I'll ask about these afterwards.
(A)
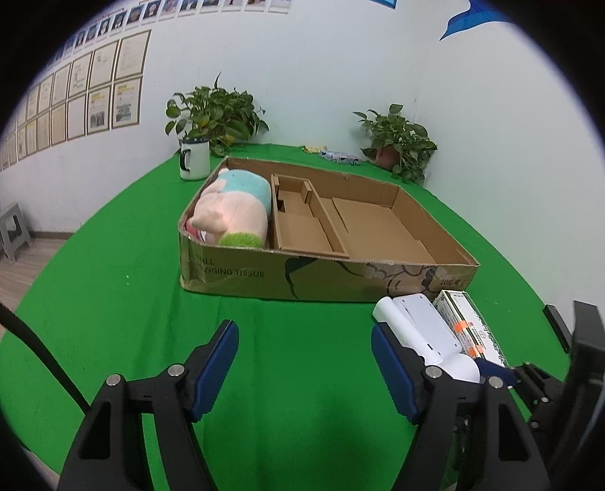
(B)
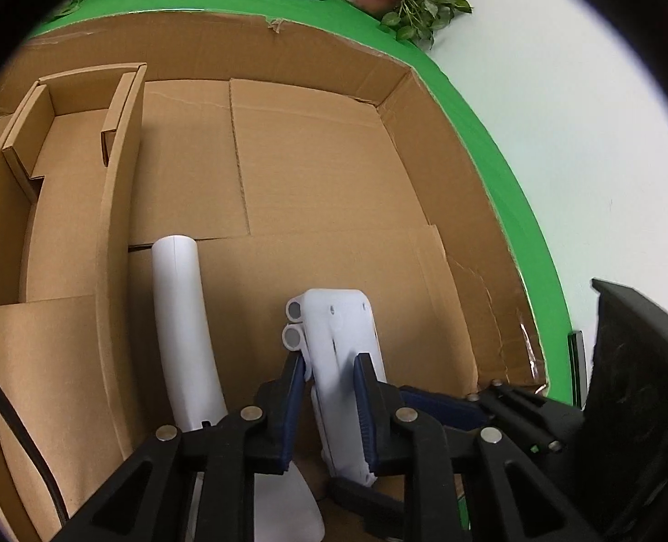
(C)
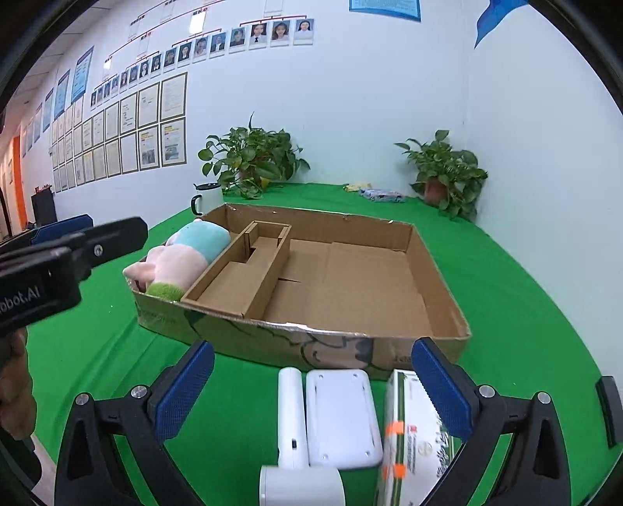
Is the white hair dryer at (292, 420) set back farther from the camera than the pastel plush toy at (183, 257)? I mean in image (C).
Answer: no
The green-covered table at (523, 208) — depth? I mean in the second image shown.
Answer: roughly 48.3 centimetres
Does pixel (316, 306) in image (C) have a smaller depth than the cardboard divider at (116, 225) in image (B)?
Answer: no
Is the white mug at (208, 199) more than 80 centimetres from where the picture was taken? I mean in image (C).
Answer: no
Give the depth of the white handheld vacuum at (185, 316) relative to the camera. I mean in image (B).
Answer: roughly 10.3 centimetres
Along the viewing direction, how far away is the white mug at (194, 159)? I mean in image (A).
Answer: roughly 52.8 centimetres
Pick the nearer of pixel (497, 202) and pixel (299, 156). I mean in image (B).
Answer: pixel (299, 156)
